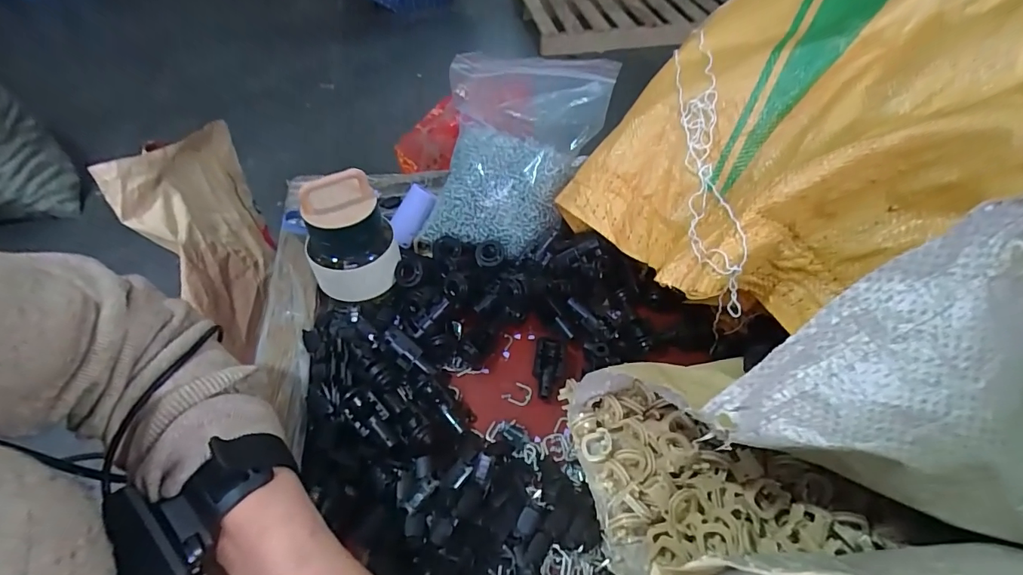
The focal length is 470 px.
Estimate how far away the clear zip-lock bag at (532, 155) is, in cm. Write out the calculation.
Opposite edges: (545, 58), (506, 257)
True span ≈ 19.1 cm
Span in pixels = √((545 − 506)² + (257 − 58)²) = 203 px
Depth = focal length × true span ÷ span in pixels = 470 × 19.1 ÷ 203 = 44.2 cm
